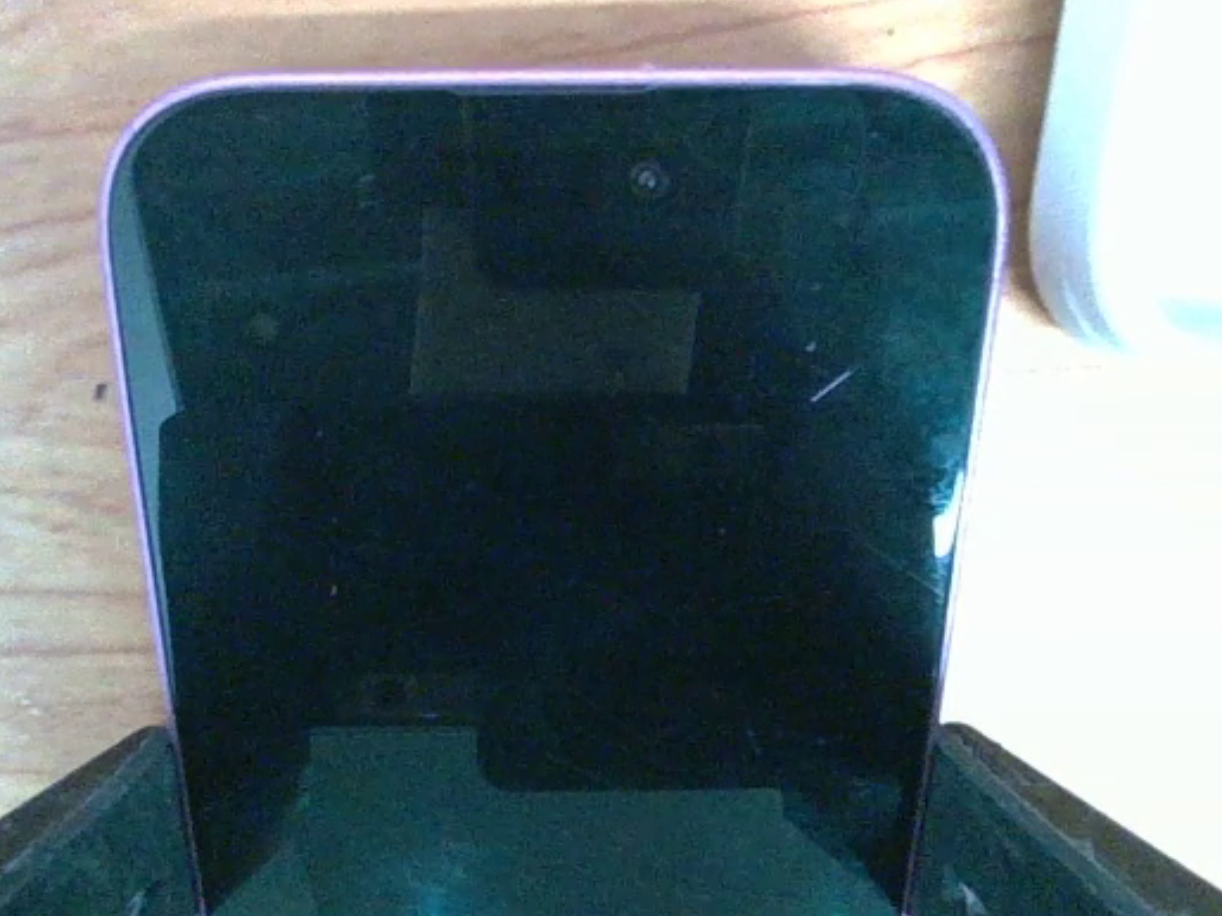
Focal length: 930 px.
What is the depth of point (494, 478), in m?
0.078
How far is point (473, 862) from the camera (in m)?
0.088
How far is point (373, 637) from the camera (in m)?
0.082
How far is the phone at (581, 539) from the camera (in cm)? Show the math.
True size: about 7.0 cm
Edge pixels: (143, 539), (957, 539)
Size in pixels = 957 - 143 = 814 px
Distance = focal length * true size / size in pixels = 930 * 7.0 / 814 = 8.0 cm
